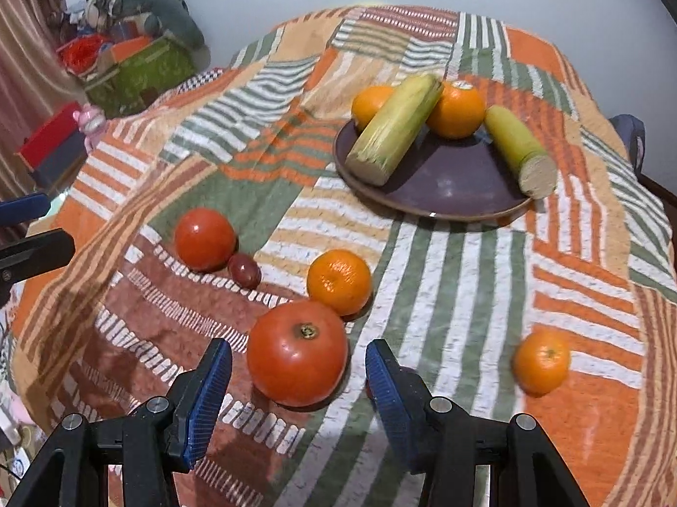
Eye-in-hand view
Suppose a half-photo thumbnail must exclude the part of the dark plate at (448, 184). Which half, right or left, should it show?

Left.

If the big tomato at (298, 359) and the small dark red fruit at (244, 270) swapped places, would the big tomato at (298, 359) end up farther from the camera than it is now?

Yes.

